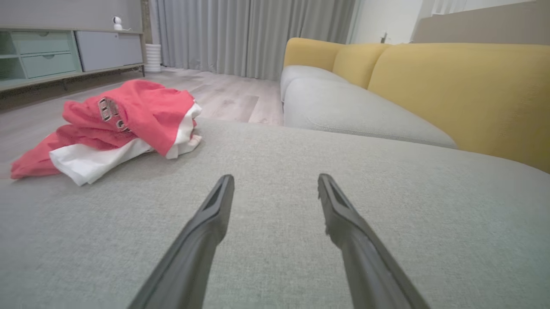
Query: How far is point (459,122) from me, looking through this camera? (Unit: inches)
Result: 29.7 in
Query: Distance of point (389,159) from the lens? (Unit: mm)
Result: 368 mm
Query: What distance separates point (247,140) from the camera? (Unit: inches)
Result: 14.7 in
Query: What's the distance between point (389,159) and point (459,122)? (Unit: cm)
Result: 63.5 cm
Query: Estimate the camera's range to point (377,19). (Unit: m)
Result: 2.283 m
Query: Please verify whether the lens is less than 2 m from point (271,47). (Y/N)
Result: N
